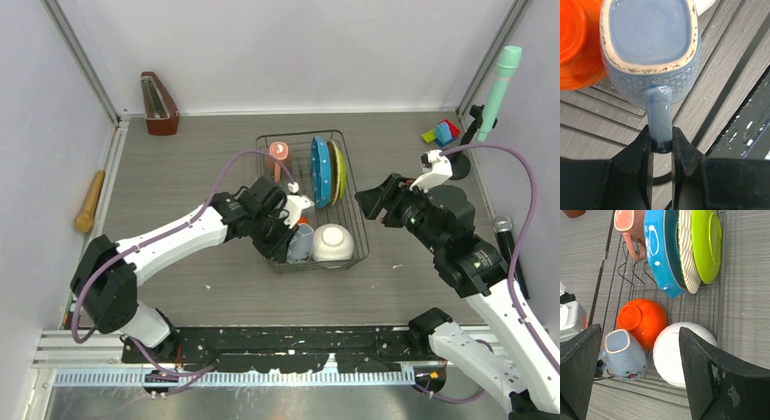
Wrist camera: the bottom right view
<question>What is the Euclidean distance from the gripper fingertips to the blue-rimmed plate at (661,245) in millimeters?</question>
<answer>178 millimetres.</answer>
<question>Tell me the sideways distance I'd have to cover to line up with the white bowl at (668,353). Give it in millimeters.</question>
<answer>45 millimetres to the right.</answer>
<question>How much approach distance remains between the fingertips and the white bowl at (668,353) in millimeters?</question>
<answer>69 millimetres.</answer>
